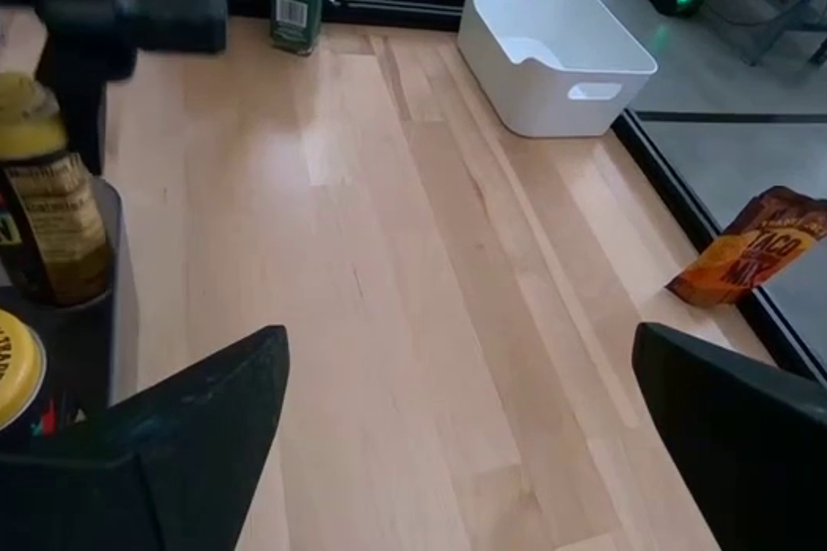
<question>Lining up with the yellow lid near column 0, row 125 — what's the left/right and up/down move for the gripper? [mm]</question>
<answer>left by 158, up by 39</answer>
<question>Lining up with the yellow-lidded spice jar near column 24, row 178 — what's the left/right and up/down move for the gripper? [mm]</question>
<answer>left by 161, up by 18</answer>
<question>Tell me the gap between the fingertips and the taco seasoning packet near column 783, row 221. [mm] Just the number.</question>
<answer>351</answer>
<question>How much reach is still needed along the approach axis to get level with the yellow lid near column 0, row 125? [mm] Just the number.</question>
<answer>94</answer>
<question>Forward distance along the tool axis, fingertips to the yellow-lidded spice jar near column 24, row 178? [mm] Just the number.</question>
<answer>101</answer>
